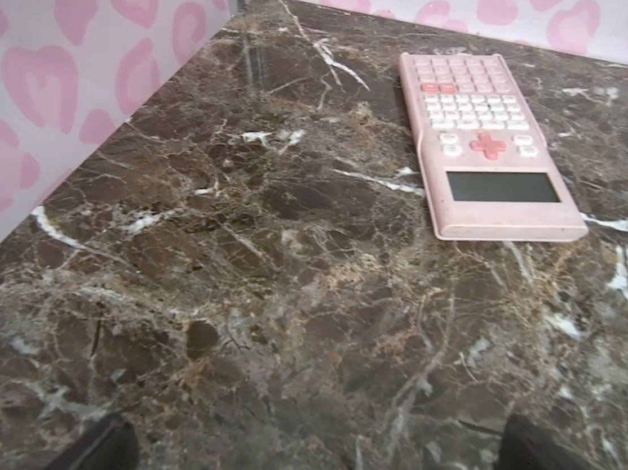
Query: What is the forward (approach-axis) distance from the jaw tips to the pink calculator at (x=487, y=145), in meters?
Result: 0.166 m
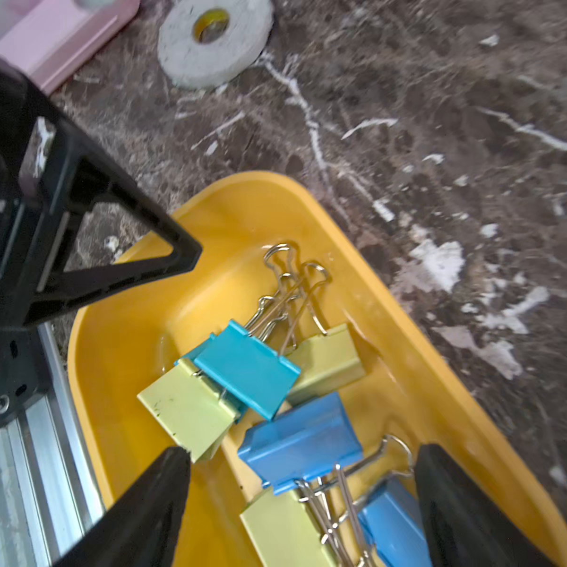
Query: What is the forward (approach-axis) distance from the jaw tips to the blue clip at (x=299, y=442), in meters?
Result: 0.042 m
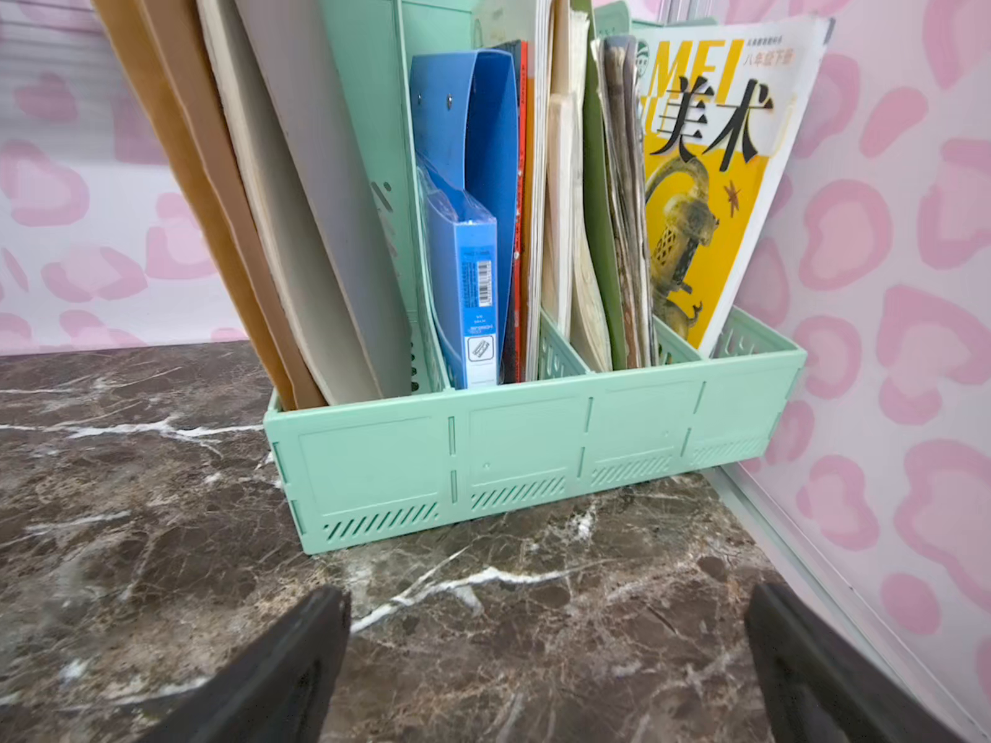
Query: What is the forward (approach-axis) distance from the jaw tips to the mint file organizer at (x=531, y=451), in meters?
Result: 0.137 m
